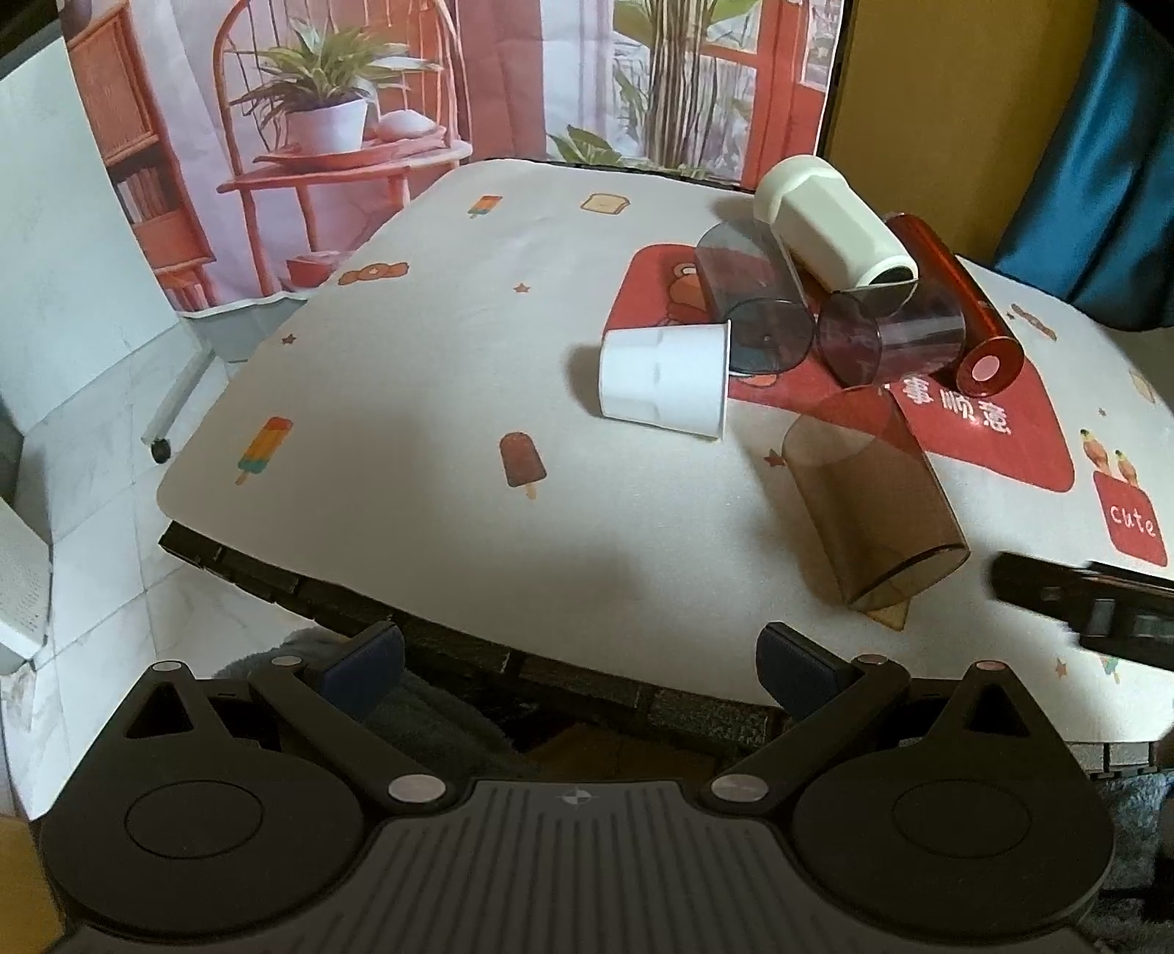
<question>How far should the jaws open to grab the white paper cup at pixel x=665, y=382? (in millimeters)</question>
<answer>63 millimeters.</answer>
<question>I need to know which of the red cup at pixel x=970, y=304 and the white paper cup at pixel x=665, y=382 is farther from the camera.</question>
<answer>The red cup.</answer>
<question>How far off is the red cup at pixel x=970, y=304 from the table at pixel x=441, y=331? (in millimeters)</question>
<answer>370 millimeters.</answer>
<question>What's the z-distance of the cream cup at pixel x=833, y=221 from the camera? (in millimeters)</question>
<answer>326 millimeters.</answer>
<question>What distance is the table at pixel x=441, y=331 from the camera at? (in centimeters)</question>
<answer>34.0 centimeters.</answer>
